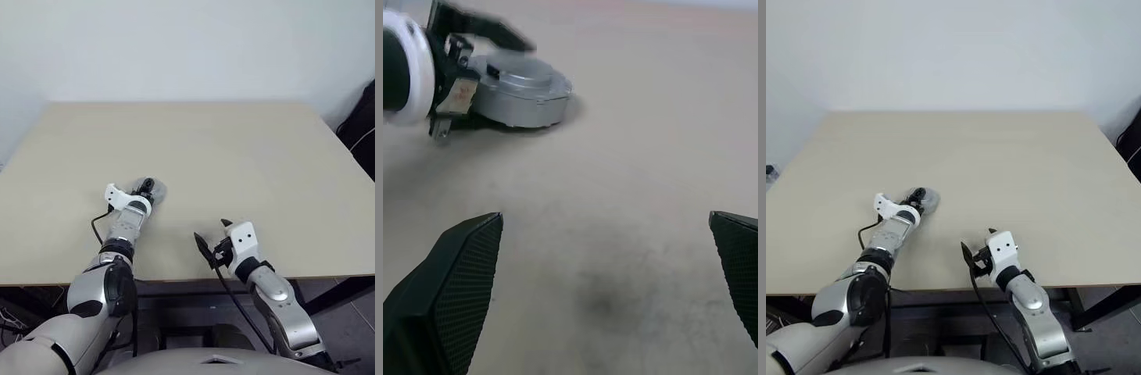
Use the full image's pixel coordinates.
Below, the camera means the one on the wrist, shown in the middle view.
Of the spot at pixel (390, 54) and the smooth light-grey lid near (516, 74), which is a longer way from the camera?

The smooth light-grey lid near (516, 74) sits farther back.

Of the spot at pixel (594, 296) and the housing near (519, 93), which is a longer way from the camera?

The housing near (519, 93) sits farther back.

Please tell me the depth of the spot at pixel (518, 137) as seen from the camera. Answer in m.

Its depth is about 0.242 m.

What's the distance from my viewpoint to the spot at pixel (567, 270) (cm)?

Around 16.0 cm.

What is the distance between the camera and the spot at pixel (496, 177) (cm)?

21.1 cm or so.

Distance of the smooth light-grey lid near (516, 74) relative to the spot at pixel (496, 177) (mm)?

I get 79 mm.

